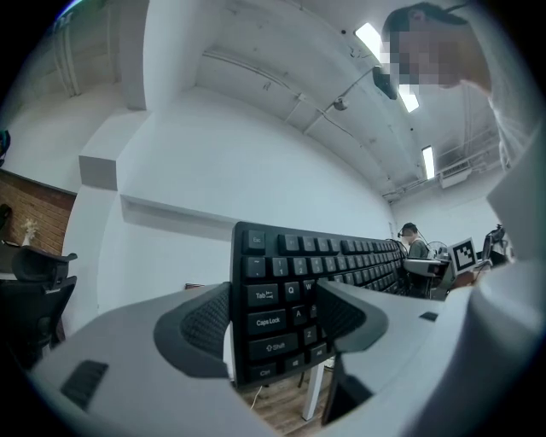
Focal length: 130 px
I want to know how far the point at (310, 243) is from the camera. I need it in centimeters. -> 12.0 cm.
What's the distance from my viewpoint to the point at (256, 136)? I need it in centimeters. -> 118.6 cm.
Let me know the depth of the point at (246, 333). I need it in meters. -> 0.080 m.
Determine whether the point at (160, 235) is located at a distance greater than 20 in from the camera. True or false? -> True.
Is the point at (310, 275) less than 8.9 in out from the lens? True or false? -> True.
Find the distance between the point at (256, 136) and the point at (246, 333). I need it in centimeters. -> 146.0 cm.
